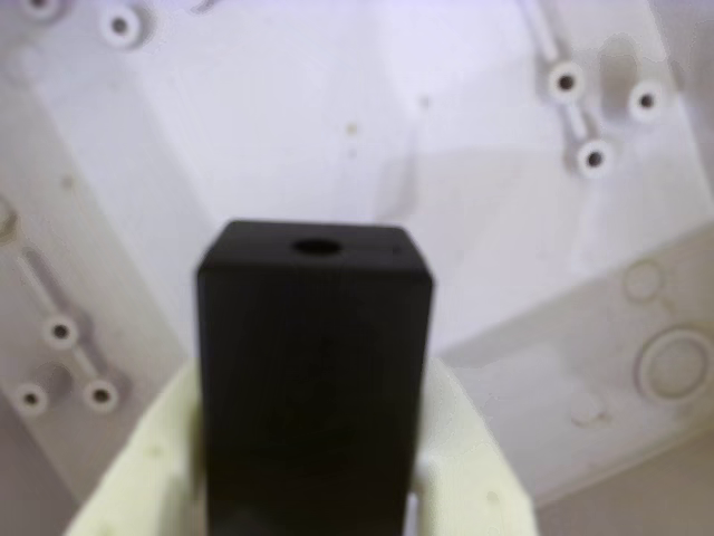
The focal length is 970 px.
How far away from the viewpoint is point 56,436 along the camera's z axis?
0.172 metres

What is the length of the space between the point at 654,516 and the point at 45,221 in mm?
116

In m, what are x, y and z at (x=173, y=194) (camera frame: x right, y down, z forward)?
(-0.032, -0.010, 0.166)

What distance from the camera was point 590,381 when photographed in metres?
0.176

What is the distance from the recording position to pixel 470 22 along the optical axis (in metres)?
0.162

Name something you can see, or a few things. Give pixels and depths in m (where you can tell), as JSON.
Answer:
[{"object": "box", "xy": [335, 102], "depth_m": 0.164}, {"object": "matte black rectangular block", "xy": [315, 380]}]

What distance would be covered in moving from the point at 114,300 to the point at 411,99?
62 millimetres

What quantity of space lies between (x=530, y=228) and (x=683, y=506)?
0.054 m

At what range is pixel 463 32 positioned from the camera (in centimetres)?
16.3

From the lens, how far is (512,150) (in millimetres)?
168

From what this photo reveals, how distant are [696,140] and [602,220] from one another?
0.021 meters

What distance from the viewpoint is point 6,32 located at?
0.158 metres

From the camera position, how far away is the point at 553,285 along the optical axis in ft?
0.567

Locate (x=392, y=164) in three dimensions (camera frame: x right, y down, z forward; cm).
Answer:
(0.6, -1.6, 16.7)

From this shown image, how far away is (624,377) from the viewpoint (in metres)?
0.176
